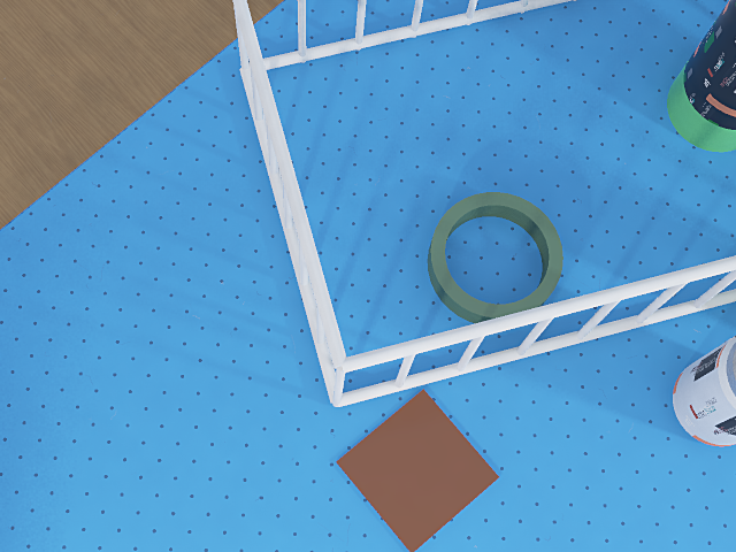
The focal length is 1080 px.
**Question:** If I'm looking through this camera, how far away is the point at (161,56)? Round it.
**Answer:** 161 cm.

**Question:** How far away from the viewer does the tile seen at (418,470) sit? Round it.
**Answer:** 76 cm.

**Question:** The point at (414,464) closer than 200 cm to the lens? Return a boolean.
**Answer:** True

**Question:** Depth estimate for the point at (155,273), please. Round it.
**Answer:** 79 cm.

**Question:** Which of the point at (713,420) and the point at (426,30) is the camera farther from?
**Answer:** The point at (426,30).

